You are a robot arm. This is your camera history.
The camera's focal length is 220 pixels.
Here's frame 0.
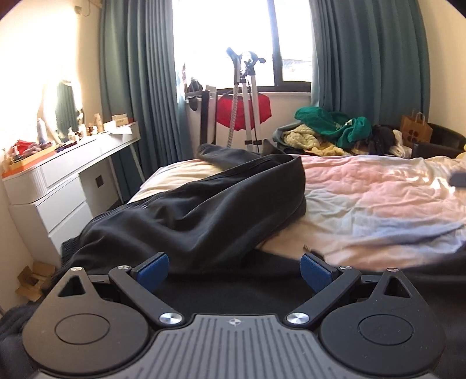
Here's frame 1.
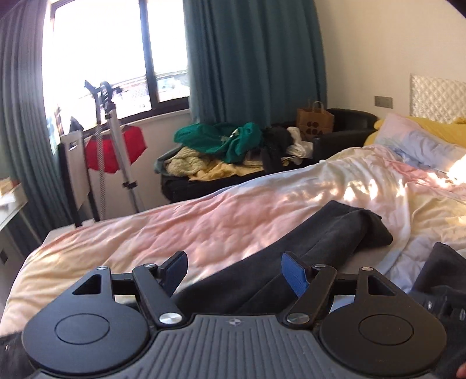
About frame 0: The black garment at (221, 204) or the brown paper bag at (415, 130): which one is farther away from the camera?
The brown paper bag.
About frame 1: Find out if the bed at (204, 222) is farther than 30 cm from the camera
Yes.
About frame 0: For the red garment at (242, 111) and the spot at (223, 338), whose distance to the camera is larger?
The red garment at (242, 111).
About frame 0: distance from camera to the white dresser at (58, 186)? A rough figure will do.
~83 cm.
